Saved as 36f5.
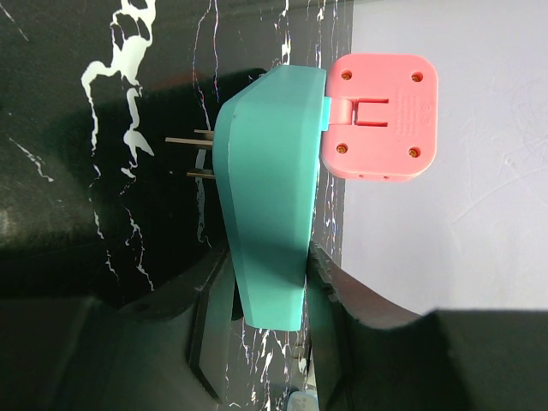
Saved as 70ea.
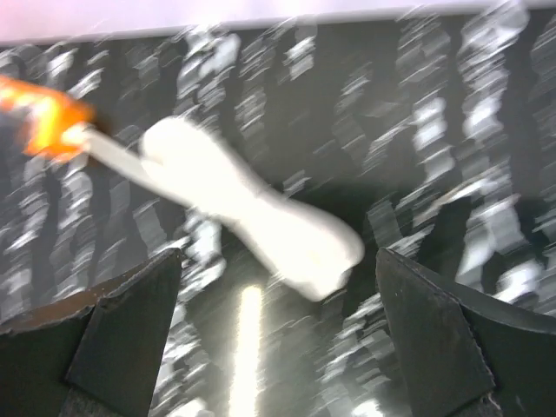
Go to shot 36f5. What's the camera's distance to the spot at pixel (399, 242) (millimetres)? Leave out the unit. 491
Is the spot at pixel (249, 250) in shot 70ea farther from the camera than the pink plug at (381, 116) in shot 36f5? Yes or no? Yes
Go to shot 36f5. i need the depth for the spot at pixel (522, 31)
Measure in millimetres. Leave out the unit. 417
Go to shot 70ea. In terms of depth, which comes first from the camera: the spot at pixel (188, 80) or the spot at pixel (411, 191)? spot at pixel (411, 191)
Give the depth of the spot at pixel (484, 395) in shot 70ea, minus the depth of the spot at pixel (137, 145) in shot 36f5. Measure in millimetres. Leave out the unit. -38
